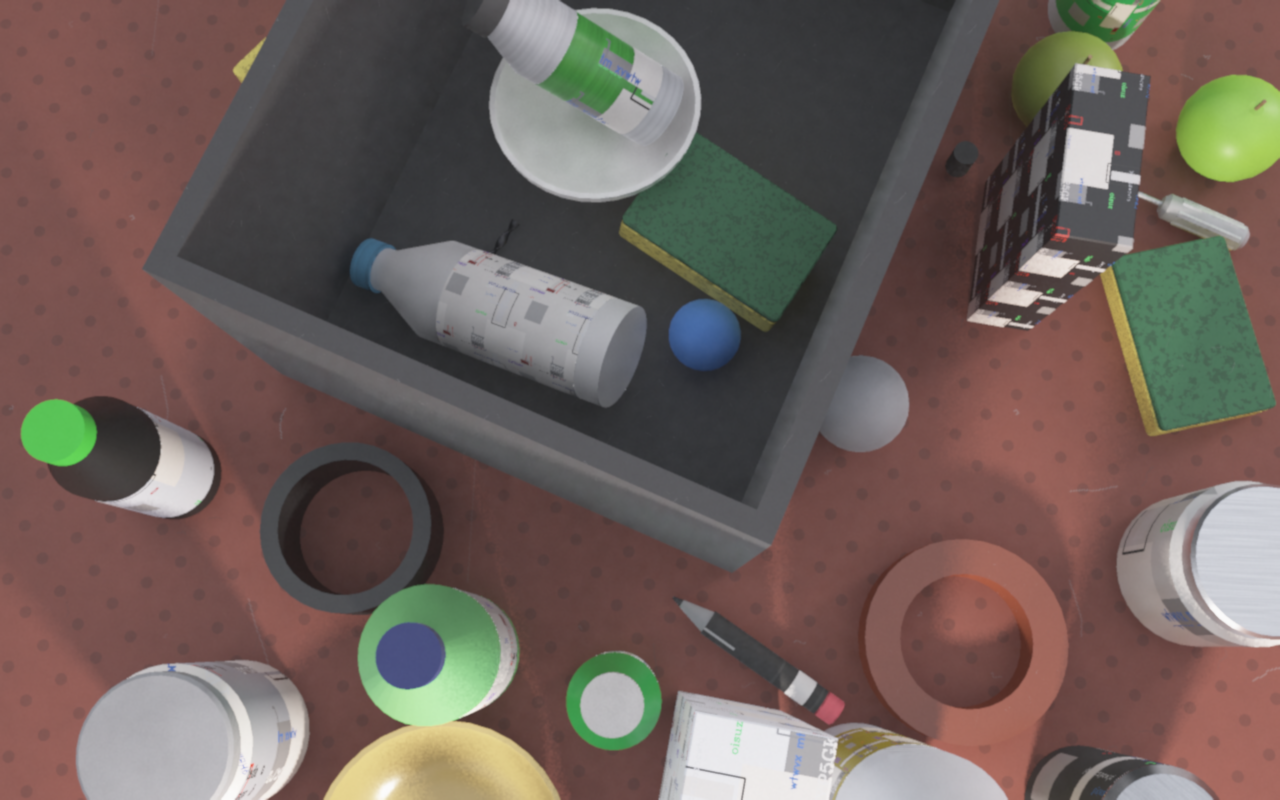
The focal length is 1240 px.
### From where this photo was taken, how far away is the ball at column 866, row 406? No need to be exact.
70 cm

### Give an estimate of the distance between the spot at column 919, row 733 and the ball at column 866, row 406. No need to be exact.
19 cm

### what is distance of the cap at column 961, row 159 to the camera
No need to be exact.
77 cm

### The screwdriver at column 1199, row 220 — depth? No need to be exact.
77 cm

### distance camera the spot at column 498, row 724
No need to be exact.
72 cm

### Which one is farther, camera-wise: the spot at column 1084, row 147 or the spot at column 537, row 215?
the spot at column 537, row 215

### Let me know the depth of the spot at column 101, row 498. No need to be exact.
64 cm

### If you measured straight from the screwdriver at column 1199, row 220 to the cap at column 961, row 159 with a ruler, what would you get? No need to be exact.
15 cm

